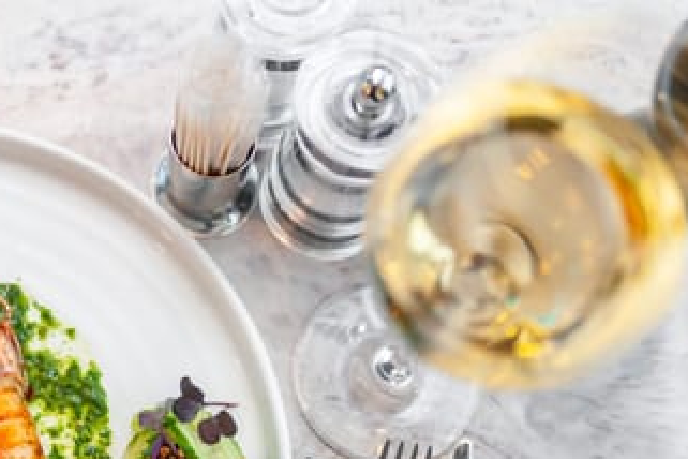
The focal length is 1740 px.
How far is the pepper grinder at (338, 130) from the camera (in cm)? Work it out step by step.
Edge pixels: (392, 35), (286, 246)
Real size ≈ 9.0 cm
Size in pixels = √((392 − 286)² + (246 − 35)²) = 236 px
Depth = focal length × real size / size in pixels = 1740 × 9.0 / 236 = 66.4 cm
